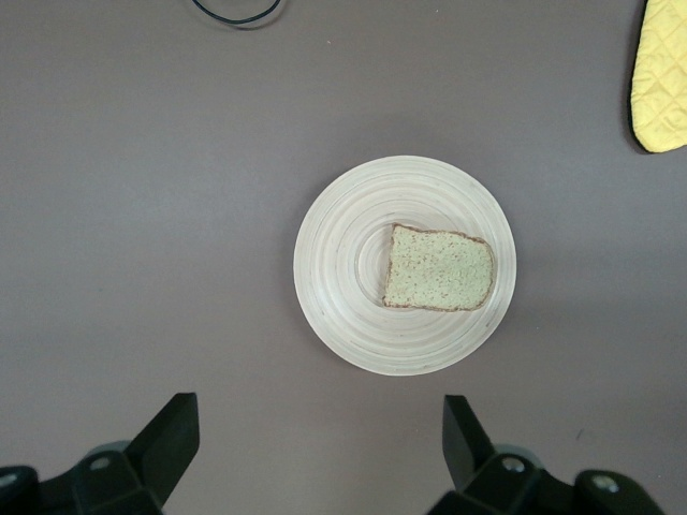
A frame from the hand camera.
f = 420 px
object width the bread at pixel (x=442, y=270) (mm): 143
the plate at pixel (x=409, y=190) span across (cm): 30.5
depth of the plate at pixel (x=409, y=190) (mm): 578
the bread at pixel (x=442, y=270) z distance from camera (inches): 22.7
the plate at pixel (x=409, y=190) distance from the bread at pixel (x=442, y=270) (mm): 121
